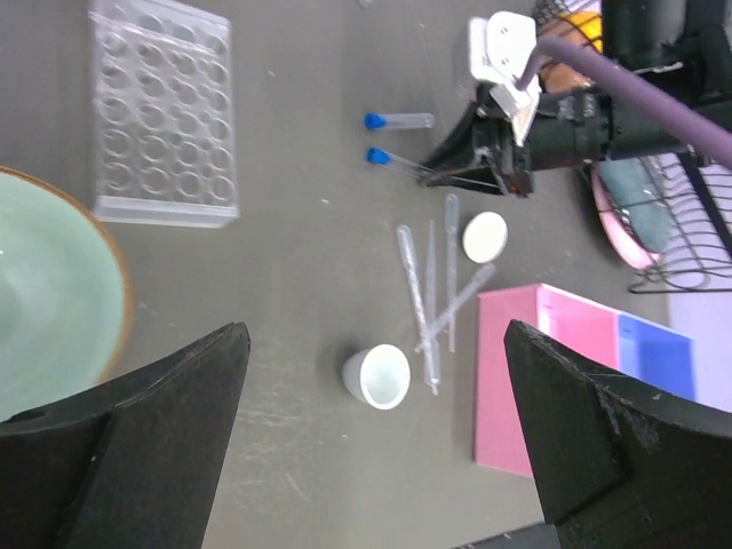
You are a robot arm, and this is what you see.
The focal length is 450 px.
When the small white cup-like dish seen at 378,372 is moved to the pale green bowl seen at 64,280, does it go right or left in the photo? Left
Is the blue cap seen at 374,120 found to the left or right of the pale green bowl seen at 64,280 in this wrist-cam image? Right
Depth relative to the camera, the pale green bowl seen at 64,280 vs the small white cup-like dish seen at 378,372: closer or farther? Closer
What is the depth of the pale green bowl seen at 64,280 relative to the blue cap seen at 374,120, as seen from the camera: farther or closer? Closer
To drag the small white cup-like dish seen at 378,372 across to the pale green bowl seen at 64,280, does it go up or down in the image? Up
